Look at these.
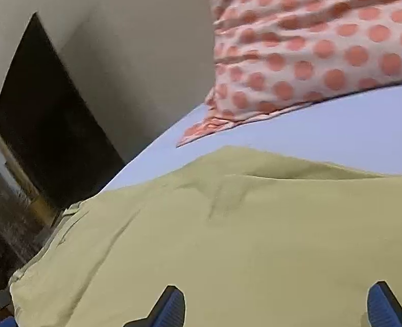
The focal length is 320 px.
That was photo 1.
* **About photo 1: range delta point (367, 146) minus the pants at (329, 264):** 83 mm
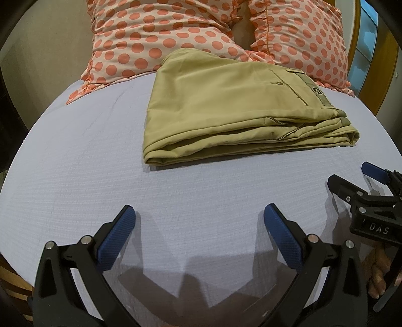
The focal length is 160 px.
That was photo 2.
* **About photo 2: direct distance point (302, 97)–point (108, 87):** 370 mm
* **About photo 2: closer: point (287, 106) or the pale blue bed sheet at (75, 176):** the pale blue bed sheet at (75, 176)
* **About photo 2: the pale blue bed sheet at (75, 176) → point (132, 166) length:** 74 mm
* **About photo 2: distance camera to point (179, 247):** 97 mm
